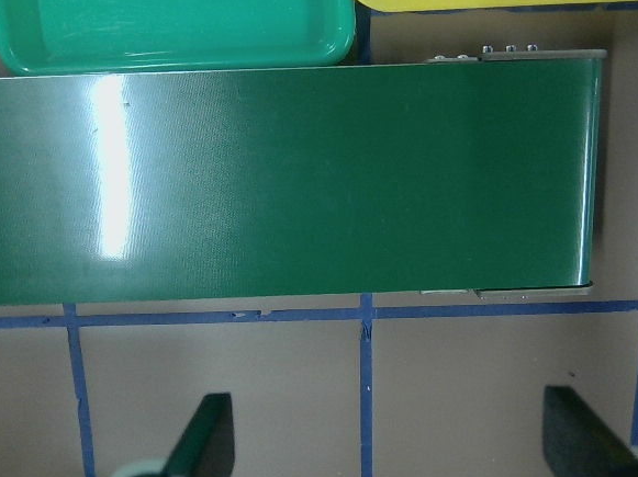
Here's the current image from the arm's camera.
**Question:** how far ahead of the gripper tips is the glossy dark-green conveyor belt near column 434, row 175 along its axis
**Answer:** about 18.0 cm

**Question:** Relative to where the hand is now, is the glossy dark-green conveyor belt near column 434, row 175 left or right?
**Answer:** right

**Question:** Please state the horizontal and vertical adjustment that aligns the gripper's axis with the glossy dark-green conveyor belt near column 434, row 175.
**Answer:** right 4.4 cm, up 6.5 cm

